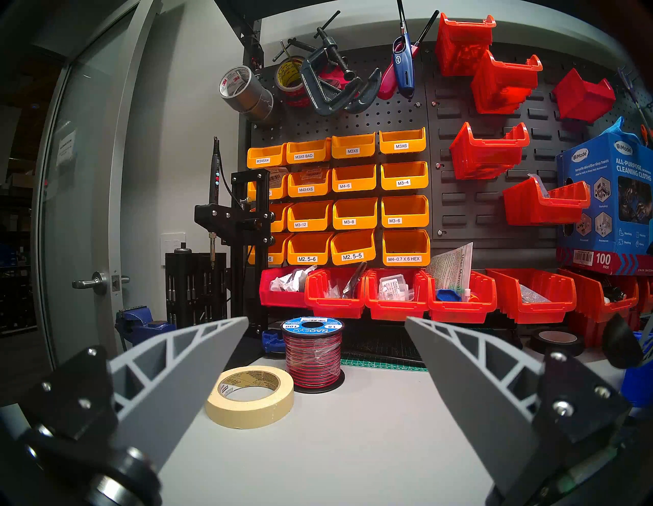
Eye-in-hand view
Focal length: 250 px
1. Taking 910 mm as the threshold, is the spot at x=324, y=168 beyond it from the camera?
no
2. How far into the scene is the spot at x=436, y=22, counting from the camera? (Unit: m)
That's 0.620 m.
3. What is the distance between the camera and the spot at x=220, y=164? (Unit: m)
About 0.431 m.
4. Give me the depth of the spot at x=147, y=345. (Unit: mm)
It's about 72 mm away.
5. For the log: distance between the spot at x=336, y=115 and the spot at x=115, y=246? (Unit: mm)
Close to 869 mm.
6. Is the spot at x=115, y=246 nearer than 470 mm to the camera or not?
no
